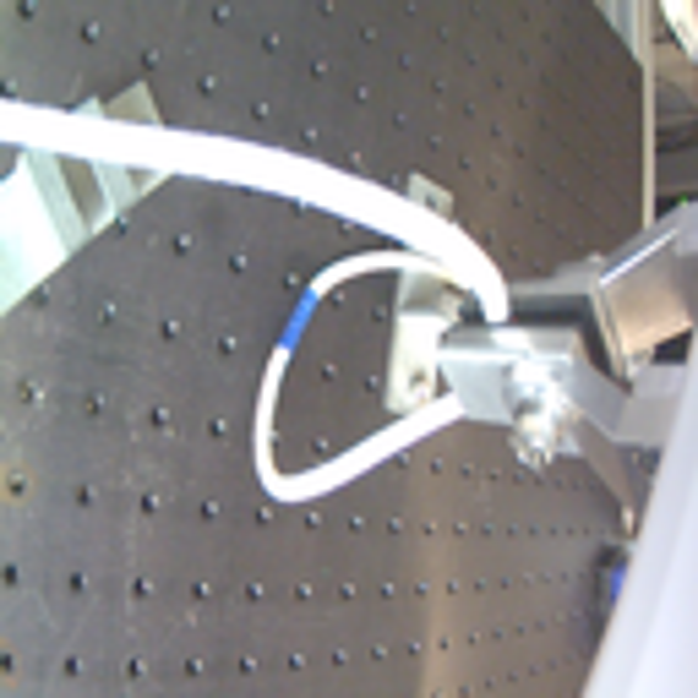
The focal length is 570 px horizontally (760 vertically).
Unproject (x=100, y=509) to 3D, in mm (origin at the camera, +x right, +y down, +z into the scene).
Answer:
(-89, 44, 194)

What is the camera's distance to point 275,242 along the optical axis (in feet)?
0.78

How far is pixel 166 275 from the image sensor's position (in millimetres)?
209

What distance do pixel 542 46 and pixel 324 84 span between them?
193 mm

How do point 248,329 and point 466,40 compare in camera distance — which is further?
point 466,40

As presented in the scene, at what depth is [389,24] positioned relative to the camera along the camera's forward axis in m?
0.28

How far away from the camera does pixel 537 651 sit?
0.36 m

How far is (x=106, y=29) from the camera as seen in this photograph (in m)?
0.19

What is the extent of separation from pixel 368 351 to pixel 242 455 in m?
0.07

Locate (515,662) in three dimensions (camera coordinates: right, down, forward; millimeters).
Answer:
(114, 157, 348)

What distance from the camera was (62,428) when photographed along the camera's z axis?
0.19 m

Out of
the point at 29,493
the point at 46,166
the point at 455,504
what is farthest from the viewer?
the point at 455,504

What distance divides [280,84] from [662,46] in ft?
2.61

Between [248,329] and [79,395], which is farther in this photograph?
[248,329]

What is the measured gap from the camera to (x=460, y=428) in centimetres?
30.9

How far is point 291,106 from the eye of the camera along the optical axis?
241mm

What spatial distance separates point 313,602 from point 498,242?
187 millimetres

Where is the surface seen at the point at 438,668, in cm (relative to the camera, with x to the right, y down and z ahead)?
(5.4, 13.6, 30.2)

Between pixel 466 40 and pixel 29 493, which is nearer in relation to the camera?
pixel 29 493

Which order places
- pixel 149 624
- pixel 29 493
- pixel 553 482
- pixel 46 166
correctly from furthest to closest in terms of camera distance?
pixel 553 482 > pixel 149 624 > pixel 29 493 > pixel 46 166

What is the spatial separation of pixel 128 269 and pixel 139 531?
74 mm

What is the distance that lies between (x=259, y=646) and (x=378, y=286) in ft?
0.45

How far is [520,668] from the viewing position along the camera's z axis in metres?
0.35
